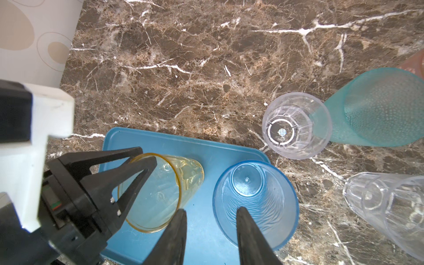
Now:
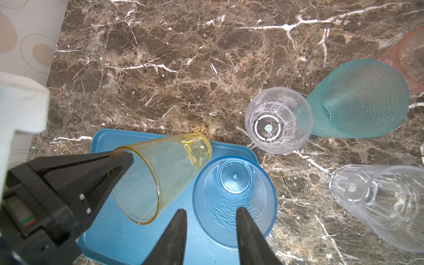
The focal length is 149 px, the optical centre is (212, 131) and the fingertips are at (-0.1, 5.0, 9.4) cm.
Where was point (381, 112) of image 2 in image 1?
[403, 121]
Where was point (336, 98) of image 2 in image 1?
[354, 104]
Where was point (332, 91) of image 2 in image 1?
[350, 98]
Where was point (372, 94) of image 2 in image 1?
[394, 102]
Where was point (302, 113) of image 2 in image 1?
[319, 119]
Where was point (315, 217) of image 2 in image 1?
[328, 223]
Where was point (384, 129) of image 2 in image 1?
[408, 138]
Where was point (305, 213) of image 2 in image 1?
[317, 219]
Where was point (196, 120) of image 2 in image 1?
[208, 121]
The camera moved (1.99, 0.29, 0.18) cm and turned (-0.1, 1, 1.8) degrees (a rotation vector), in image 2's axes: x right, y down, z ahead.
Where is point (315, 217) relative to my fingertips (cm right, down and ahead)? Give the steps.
Same point in image 1: (328, 223)
Lens distortion: small, but non-square pixels can throw off triangulation
Depth ≈ 25.3 cm
Right of the camera ≈ 17.7 cm
Down from the camera ≈ 13.8 cm
From the fingertips = (right, down, depth) − fingertips = (17.7, 13.8, 25.3) − (-0.1, 5.0, 9.4) = (17.8, 8.8, 15.9) cm
Between the fingers? no
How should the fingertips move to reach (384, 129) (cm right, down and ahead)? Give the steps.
Same point in image 1: (408, 138)
Lens distortion: small
Without the rotation = (408, 138) rotated by (0.1, -1, -1.8) degrees = (401, 132)
Shift in x = 401 − 384 = 17 px
Pixels from centre = 401 − 212 = 189 px
Depth = (focal length × move right − pixels from centre × move ahead) ÷ shift = (149 × 1.99 − 189 × 0.18) ÷ 17 = (296.51 − 34.02) ÷ 17 = 262.49 ÷ 17 = 15.4 cm
Right of the camera ≈ 18.0 cm
Down from the camera ≈ -0.2 cm
From the fingertips = (right, down, depth) − fingertips = (18.0, -0.2, 15.4) − (-0.1, 5.0, 9.4) = (18.1, -5.2, 6.0) cm
Between the fingers? no
